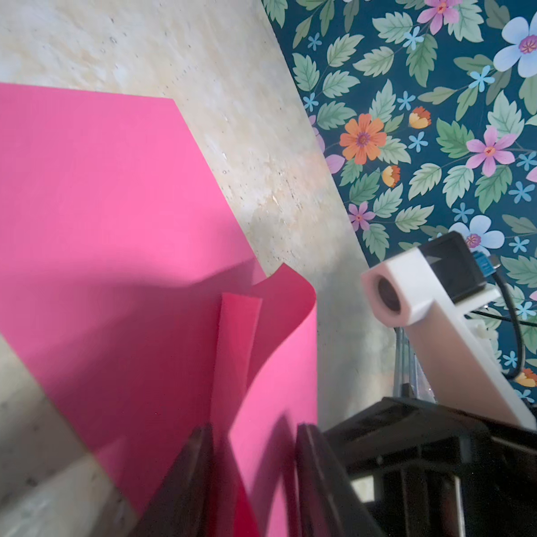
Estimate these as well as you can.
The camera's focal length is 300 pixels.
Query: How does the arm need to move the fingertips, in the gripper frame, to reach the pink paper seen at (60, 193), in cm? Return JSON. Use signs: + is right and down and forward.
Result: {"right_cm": -7.1, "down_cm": -6.3, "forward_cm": 4.5}
